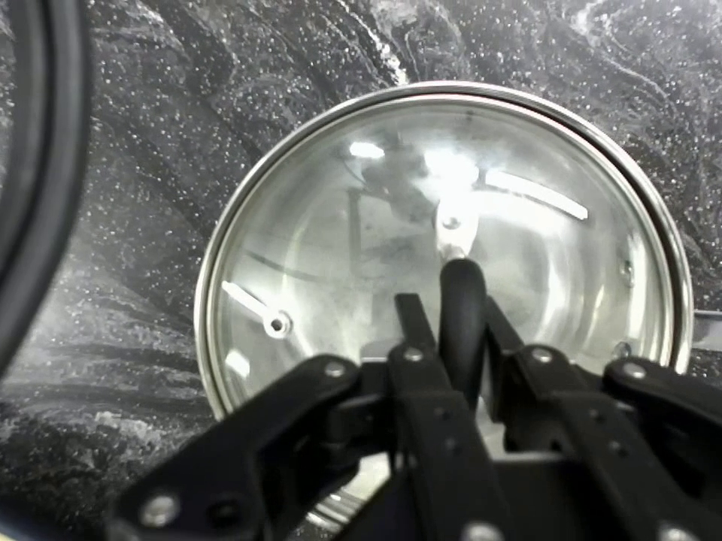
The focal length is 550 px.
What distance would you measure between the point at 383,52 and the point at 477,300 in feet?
0.57

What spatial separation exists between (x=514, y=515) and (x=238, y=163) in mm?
242

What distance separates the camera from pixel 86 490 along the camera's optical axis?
32.3 cm

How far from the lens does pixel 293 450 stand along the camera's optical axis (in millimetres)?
103

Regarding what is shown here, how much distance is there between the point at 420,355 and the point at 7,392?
11.52 inches

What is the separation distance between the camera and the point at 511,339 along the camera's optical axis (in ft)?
0.46

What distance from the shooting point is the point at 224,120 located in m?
0.29

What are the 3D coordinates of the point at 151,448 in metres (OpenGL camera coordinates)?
(-0.122, -0.104, -0.318)

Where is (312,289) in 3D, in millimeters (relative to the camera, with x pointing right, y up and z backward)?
(-26, -10, -288)

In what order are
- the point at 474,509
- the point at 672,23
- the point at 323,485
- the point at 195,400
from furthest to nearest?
the point at 195,400 → the point at 672,23 → the point at 323,485 → the point at 474,509

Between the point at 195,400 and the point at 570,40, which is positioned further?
the point at 195,400

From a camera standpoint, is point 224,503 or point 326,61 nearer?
point 224,503

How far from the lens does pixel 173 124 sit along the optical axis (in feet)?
0.94

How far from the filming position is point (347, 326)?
29.5 centimetres

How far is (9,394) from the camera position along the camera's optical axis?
1.031ft

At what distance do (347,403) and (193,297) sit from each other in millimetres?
205

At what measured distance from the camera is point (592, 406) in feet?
0.33
